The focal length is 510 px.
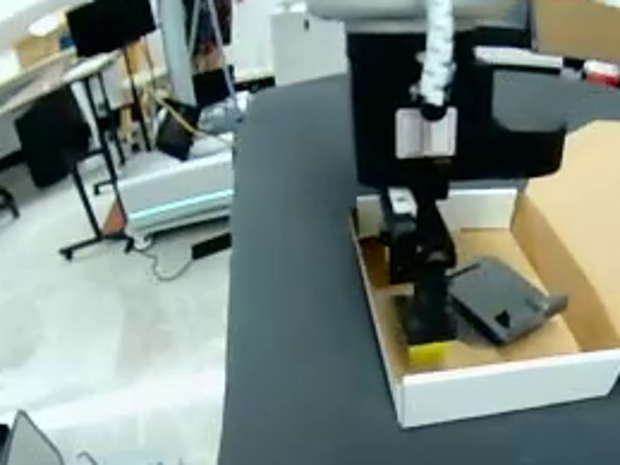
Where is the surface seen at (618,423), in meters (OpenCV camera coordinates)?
(0.192, 0.111, 0.253)

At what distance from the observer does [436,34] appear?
0.584 ft

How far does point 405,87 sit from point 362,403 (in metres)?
0.188

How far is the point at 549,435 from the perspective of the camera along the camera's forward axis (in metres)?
0.255

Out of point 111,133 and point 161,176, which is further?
point 111,133

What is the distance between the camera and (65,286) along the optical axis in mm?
1861

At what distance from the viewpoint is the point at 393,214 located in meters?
0.236

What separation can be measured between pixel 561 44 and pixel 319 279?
1284 mm

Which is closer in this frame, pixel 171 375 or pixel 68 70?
pixel 171 375

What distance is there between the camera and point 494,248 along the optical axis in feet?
1.337

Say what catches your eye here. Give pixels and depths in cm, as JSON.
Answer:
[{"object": "stand", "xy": [496, 300], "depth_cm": 32.8}]

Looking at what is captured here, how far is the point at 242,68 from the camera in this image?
10.918 feet

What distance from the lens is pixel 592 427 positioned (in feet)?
0.832

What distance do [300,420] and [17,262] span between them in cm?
232.5

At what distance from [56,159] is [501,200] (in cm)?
301.4

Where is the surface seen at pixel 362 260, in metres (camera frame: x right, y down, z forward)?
(0.043, 0.023, 0.408)

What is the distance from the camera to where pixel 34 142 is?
272.5 centimetres

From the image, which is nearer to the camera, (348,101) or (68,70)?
(348,101)
